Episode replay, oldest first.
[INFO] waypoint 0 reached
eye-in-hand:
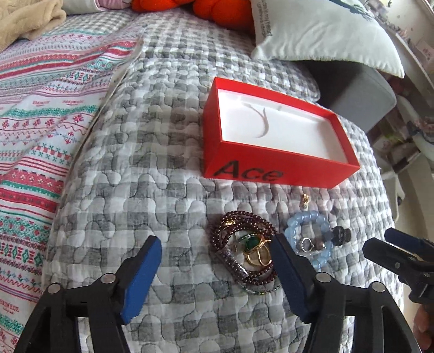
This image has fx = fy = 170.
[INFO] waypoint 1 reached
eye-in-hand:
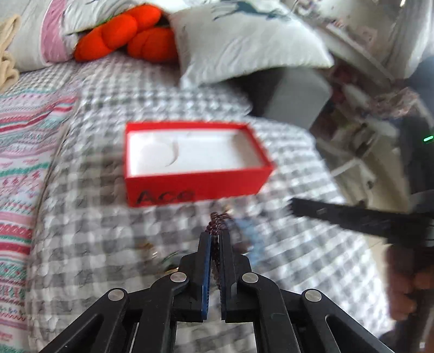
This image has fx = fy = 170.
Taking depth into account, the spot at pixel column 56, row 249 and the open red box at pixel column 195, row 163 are 20.3cm apart.
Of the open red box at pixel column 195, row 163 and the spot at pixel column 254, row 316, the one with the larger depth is the open red box at pixel column 195, row 163.
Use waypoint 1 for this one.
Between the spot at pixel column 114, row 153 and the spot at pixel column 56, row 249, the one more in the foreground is the spot at pixel column 56, row 249.
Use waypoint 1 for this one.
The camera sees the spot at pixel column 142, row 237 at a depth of 20.6cm.
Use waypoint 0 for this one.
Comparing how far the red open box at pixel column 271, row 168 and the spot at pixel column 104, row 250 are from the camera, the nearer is the spot at pixel column 104, row 250.
